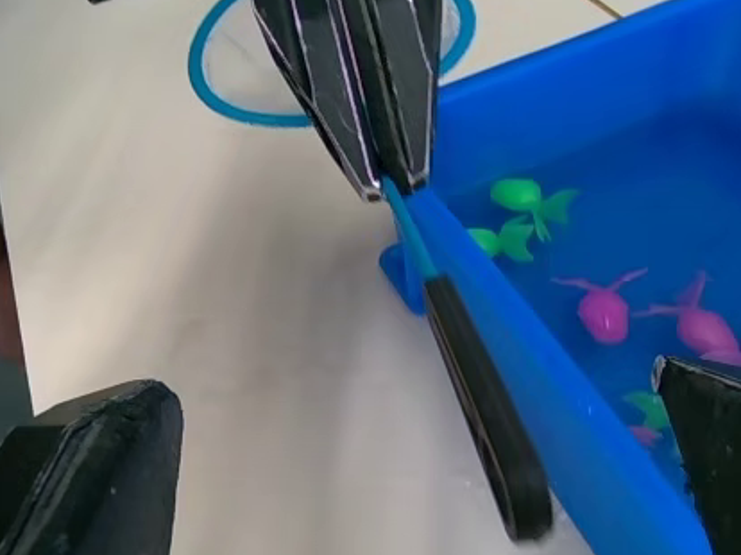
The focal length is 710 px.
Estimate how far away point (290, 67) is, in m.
0.132
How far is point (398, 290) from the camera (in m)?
0.316
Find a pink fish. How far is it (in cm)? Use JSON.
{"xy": [602, 308], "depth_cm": 26.5}
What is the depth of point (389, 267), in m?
0.316
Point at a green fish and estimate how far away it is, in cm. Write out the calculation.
Pixel: (523, 196)
Opposite edges: (493, 200), (568, 217)
Size in pixels = √((568 - 493)² + (217 - 200)²) = 77 px
Real size ≈ 3.3 cm
Depth = focal length × real size / size in pixels = 710 × 3.3 / 77 = 30.4 cm
